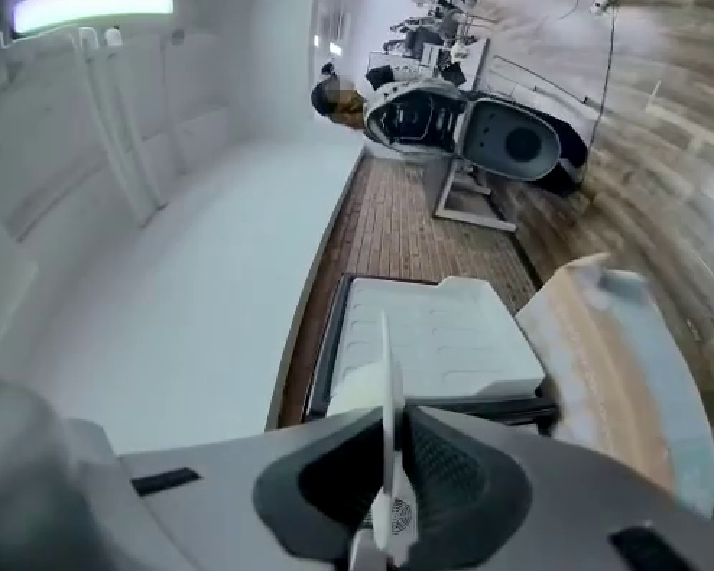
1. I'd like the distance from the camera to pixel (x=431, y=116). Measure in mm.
796 millimeters
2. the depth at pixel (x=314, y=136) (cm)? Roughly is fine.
233 centimeters
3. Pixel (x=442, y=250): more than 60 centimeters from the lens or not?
yes
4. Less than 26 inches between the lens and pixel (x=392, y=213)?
no
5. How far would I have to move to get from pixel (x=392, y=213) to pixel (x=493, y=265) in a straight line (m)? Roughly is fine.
0.82 meters
